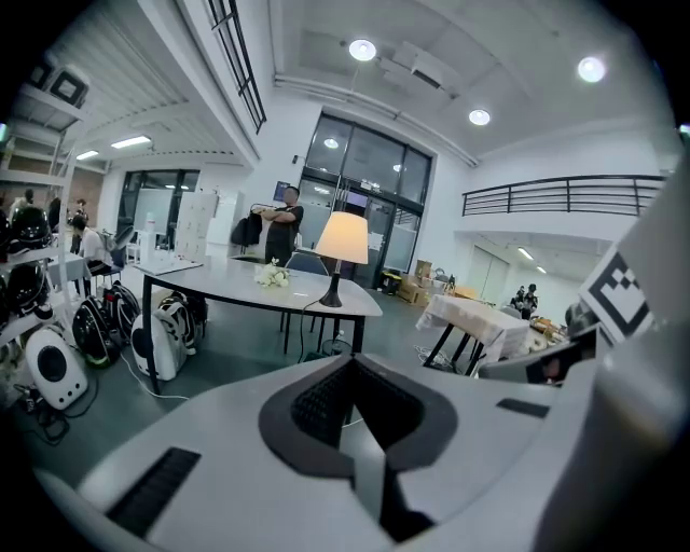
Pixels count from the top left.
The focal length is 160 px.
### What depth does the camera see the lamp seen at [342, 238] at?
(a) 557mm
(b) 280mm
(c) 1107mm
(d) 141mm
a

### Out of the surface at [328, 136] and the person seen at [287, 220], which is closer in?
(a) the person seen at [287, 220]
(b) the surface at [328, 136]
a

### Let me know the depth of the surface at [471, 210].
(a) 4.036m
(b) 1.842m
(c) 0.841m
a

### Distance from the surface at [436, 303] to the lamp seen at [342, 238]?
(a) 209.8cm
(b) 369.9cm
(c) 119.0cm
c

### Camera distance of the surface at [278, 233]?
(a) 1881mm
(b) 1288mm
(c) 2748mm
a

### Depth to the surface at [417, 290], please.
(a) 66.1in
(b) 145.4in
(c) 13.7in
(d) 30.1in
b

